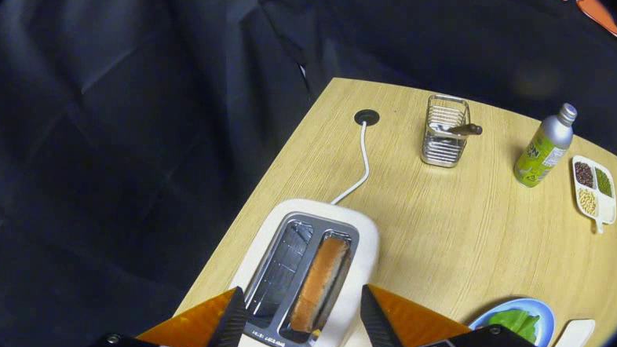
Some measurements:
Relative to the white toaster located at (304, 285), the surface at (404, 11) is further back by 0.300 m.
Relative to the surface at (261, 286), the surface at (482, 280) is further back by 0.067 m.
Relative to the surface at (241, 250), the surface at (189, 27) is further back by 0.152 m.
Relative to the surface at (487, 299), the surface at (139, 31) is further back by 0.197 m.
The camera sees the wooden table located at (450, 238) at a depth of 0.348 m.
